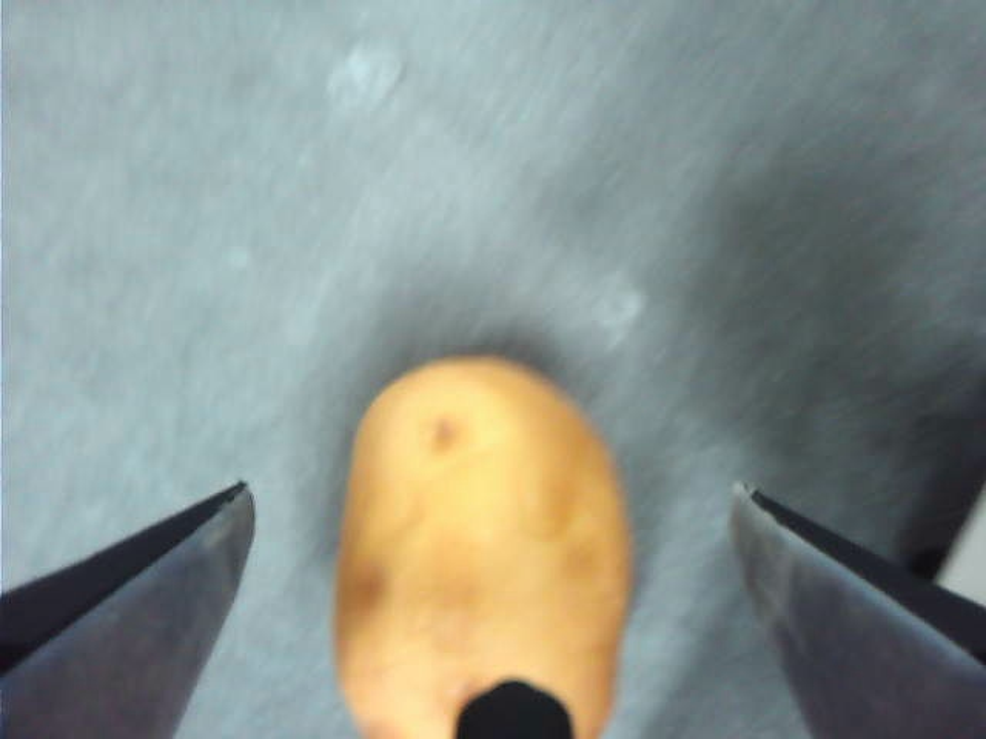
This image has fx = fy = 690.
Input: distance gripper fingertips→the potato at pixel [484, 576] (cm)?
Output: 1 cm
